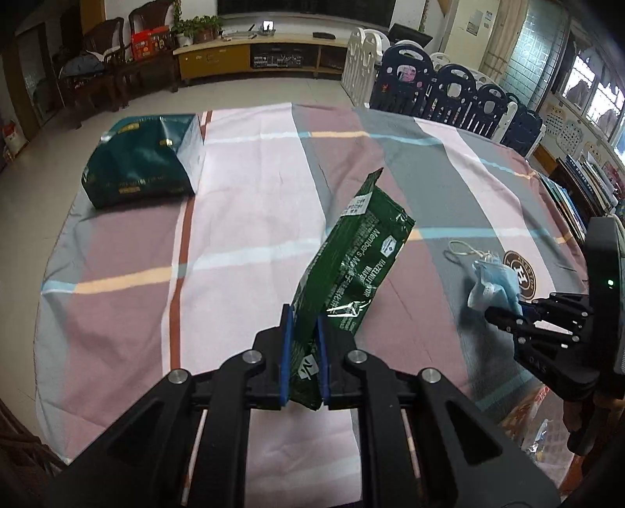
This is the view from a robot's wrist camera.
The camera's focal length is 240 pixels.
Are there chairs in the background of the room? Yes, there are chairs in the background.
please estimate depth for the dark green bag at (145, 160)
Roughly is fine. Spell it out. eight inches
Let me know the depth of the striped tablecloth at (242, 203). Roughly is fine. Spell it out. ten inches
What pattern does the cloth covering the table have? Multicoloured stripes
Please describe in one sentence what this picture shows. A gripper holds a green package above a table covered with a striped cloth, on which another green package and a light blue face mask rest, in a room with chairs and a low cabinet.
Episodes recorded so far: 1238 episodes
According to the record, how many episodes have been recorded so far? 1238 episodes
